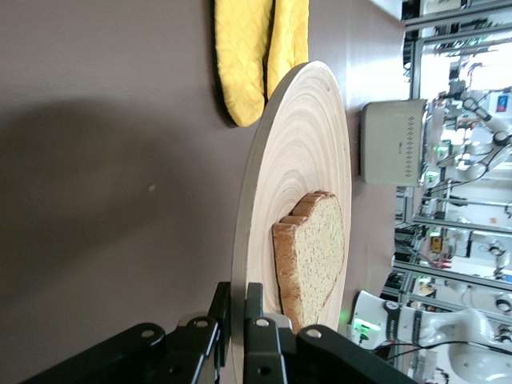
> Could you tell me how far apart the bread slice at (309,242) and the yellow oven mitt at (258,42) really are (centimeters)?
Approximately 31 cm.
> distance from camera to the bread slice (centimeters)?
Approximately 26 cm.
